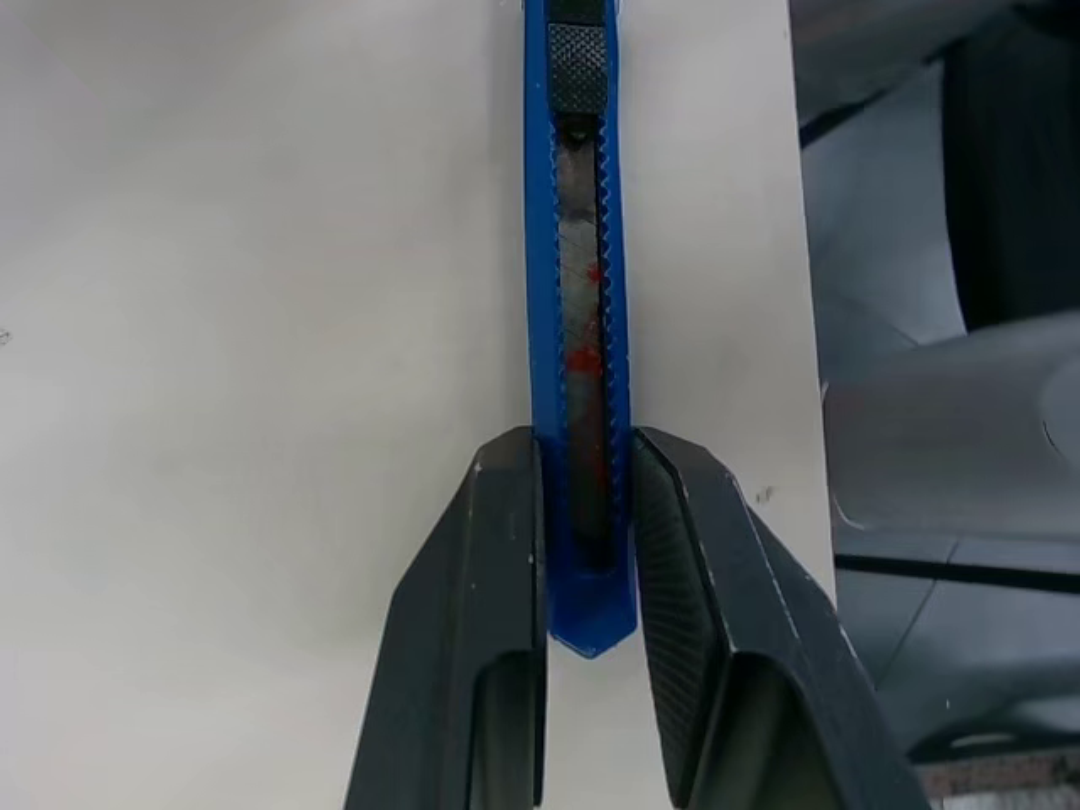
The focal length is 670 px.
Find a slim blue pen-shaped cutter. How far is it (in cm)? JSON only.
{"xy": [579, 363], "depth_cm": 9.9}
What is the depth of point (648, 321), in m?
0.11
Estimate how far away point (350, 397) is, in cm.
11.2
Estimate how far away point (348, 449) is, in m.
0.11
